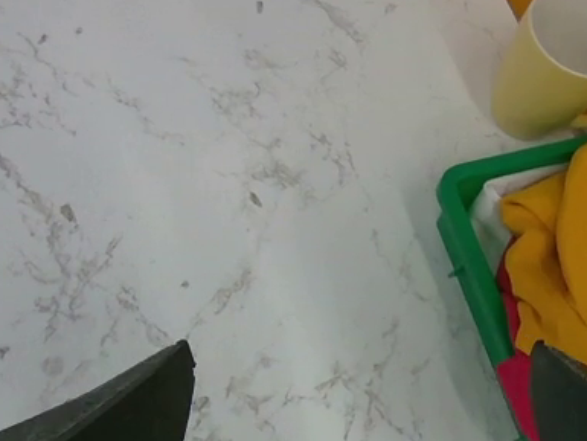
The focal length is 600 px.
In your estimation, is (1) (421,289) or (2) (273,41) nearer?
(1) (421,289)

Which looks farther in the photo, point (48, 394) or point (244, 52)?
point (244, 52)

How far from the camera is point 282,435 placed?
38.2cm

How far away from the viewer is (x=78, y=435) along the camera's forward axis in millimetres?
94

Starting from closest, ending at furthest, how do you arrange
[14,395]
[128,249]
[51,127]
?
[14,395]
[128,249]
[51,127]

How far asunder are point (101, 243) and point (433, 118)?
0.27 metres

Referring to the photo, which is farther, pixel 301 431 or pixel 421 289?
pixel 421 289

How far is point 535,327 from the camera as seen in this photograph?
32.8 cm

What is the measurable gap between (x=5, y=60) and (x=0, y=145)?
7.1 cm

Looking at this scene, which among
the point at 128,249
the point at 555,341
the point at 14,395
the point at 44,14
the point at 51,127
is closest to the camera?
the point at 555,341

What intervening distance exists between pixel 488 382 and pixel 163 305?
232mm

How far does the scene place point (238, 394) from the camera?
39.1 cm

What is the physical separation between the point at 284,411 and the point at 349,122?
228 mm

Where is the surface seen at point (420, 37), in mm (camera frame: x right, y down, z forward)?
(109, -157, 518)

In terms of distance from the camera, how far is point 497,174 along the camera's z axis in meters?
0.41

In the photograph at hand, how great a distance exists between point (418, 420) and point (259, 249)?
0.536 feet

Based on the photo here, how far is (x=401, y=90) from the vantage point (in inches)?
19.49

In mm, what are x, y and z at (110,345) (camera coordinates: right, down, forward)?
(-118, 82, 399)

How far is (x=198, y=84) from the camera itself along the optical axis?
48.2cm

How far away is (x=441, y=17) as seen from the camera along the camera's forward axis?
1.734ft

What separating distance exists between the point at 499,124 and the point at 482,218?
0.12 meters

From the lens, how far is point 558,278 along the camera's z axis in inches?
13.61

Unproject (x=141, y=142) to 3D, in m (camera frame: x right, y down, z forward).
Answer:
(-0.110, -0.056, 0.459)
